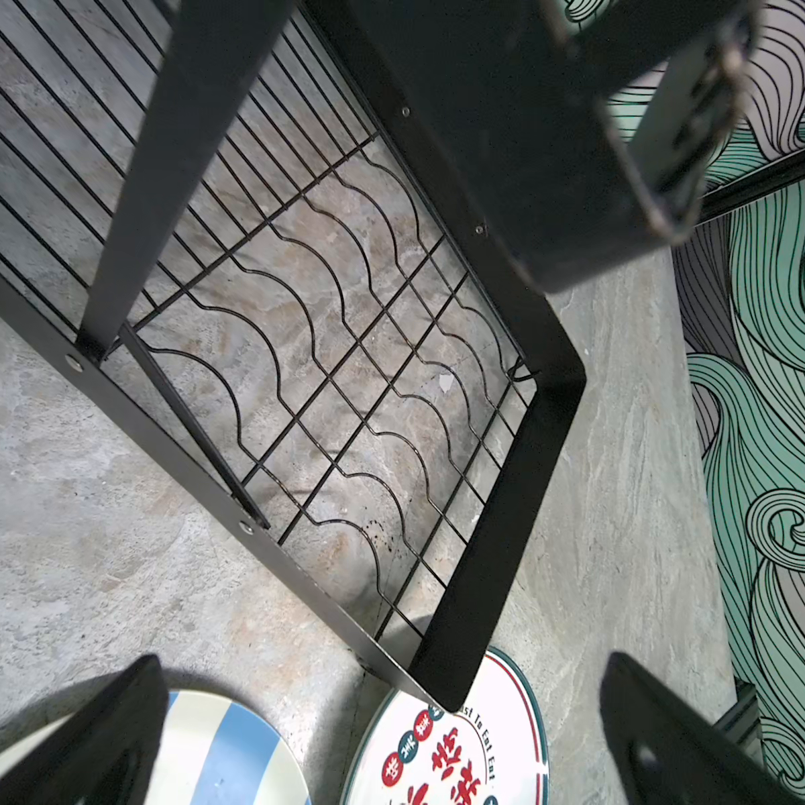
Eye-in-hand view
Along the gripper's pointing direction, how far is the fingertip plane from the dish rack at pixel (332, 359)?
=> Still 0.214 metres.
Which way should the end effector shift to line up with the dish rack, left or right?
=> Left, I think.
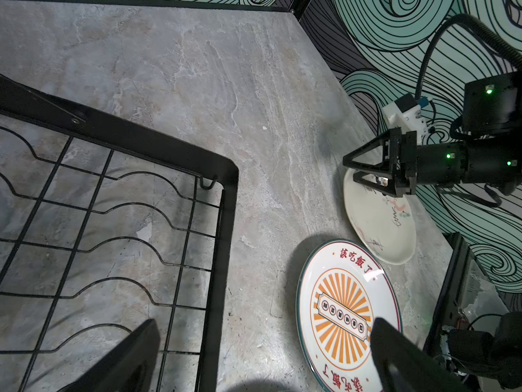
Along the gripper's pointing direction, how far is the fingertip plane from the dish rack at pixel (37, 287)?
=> Still 0.069 metres.
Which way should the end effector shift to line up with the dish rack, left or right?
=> Left, I think.
